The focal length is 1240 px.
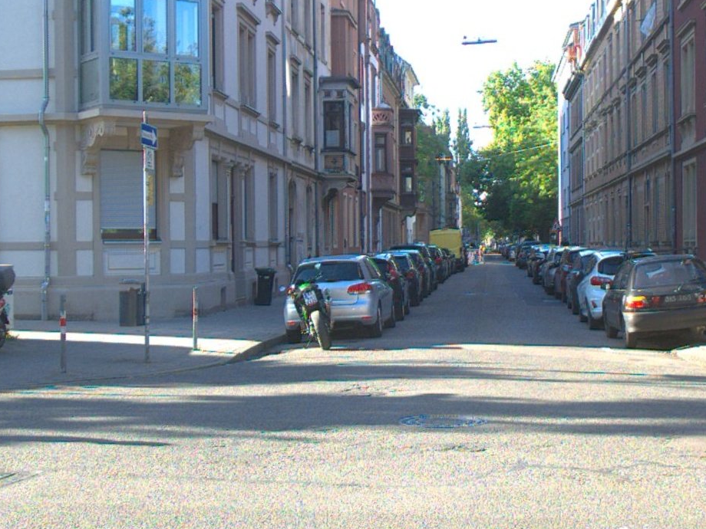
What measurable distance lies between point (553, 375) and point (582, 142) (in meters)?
61.2

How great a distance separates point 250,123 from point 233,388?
1823 cm

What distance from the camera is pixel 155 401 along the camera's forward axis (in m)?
13.6

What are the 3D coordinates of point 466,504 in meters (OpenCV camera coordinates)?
(0.67, 1.35, 7.31)

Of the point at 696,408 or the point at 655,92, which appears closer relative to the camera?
the point at 696,408

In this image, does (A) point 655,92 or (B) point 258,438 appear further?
(A) point 655,92

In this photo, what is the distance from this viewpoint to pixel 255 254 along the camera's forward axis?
33.1 m

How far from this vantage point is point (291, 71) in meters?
39.5

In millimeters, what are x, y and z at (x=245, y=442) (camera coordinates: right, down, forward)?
(-850, 1358, 9940)

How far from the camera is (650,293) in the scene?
19.0 meters

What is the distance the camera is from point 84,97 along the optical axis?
82.6 feet

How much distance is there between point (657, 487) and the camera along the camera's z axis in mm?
7764

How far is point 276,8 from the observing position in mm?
37067

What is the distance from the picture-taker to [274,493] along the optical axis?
790 cm

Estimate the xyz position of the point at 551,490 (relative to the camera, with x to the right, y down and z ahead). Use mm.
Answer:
(1232, 1339, 7696)

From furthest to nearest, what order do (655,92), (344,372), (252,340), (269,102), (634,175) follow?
(634,175) → (655,92) → (269,102) → (252,340) → (344,372)

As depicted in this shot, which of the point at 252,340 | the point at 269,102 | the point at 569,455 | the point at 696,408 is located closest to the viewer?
the point at 569,455

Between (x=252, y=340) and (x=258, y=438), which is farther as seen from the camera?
(x=252, y=340)

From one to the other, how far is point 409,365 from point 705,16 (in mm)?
19118

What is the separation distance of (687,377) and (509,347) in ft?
15.8

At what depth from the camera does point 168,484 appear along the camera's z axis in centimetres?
830

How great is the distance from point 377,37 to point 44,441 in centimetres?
5937

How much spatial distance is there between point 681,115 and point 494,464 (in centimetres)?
3033
